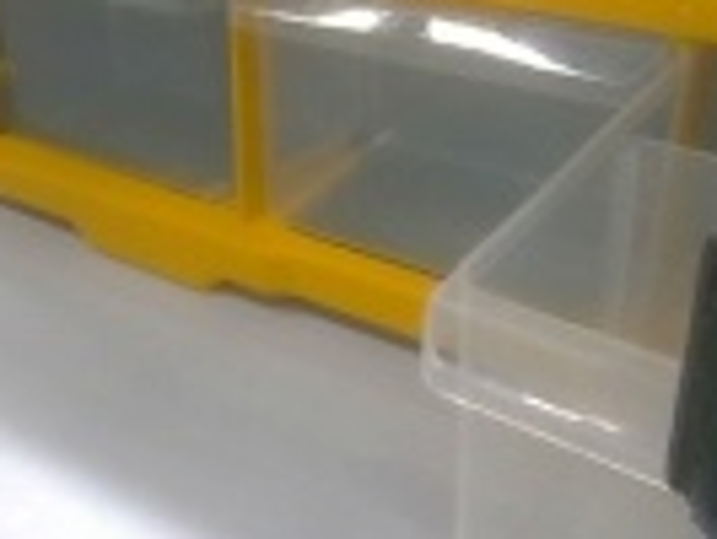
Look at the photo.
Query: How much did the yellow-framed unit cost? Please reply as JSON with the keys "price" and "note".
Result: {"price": null, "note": "The photo can't tell me what the yellow-framed unit cost."}
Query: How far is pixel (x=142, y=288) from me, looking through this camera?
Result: Roughly 371 millimeters.
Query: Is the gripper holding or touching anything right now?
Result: A dark part at the right edge, probably the gripper, is right up against a clear plastic container, but I can't tell whether it is actually touching or holding it.
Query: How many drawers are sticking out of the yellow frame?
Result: One drawer is sticking out of the yellow frame.
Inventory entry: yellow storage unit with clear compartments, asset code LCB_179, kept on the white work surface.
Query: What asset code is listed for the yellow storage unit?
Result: The asset code listed for the yellow storage unit is LCB_179.
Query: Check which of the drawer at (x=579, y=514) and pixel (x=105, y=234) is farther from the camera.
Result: Pixel (x=105, y=234).
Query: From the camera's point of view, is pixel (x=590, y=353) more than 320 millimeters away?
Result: No.
